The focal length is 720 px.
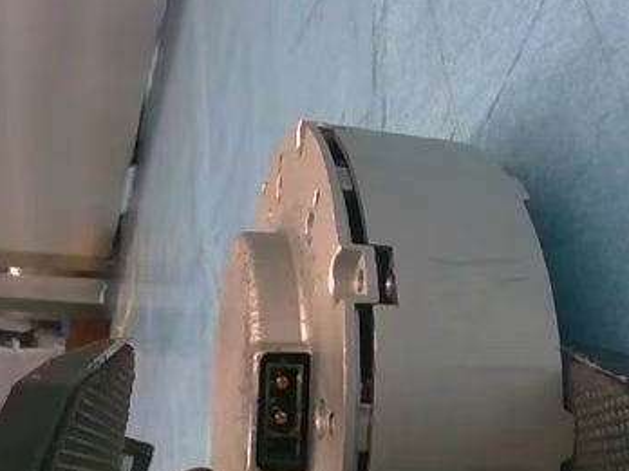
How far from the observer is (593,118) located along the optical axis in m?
0.116

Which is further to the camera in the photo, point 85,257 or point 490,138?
point 85,257

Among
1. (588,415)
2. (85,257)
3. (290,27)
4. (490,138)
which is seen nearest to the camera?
(588,415)

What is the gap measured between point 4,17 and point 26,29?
0.024 metres

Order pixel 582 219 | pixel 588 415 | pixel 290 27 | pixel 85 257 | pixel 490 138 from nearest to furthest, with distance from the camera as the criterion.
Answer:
pixel 588 415, pixel 582 219, pixel 490 138, pixel 290 27, pixel 85 257

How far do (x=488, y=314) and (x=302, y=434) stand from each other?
30mm

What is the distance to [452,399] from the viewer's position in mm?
89

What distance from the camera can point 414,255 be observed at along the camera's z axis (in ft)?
0.318

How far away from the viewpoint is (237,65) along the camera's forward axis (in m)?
0.381

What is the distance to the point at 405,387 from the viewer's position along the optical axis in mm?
89

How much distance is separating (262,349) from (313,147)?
33 mm

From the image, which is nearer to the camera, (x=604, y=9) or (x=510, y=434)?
(x=510, y=434)

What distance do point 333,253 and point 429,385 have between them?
0.021 m

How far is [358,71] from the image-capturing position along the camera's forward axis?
21.6cm

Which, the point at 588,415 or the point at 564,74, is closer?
the point at 588,415

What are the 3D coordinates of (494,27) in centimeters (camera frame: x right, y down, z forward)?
(3.5, -4.1, 14.7)

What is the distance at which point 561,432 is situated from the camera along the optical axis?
0.092 m

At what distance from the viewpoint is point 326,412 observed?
94 millimetres

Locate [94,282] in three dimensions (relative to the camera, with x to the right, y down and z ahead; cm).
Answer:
(-32.1, 6.9, 101.5)

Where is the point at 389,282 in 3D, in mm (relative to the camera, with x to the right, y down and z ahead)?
(10, 6, 94)

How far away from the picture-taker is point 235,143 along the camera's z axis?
0.368 m

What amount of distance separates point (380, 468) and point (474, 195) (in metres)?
0.042

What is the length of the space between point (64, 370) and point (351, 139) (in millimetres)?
55
